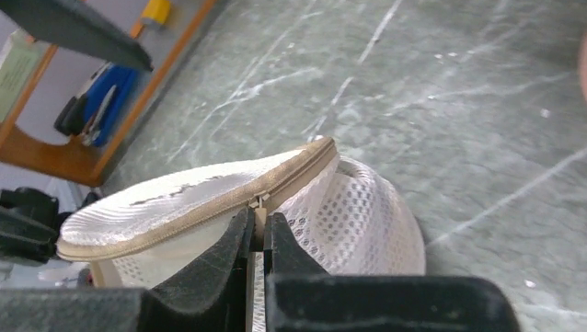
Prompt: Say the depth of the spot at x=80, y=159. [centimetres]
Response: 63.2 cm.

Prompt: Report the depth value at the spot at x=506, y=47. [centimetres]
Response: 29.0 cm.

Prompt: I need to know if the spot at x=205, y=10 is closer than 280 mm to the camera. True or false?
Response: False.

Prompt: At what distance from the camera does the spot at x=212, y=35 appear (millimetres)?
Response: 557 mm.

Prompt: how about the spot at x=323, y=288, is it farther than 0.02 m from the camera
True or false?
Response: True.

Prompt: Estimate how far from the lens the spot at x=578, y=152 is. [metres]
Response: 0.243 m.

